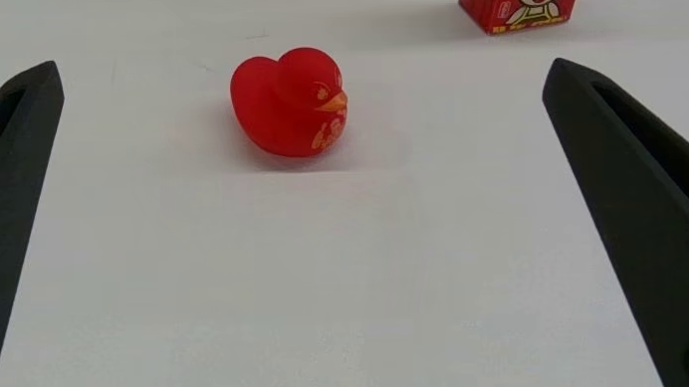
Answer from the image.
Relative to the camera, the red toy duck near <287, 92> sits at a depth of 24cm.
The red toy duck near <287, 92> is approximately 4cm in width.
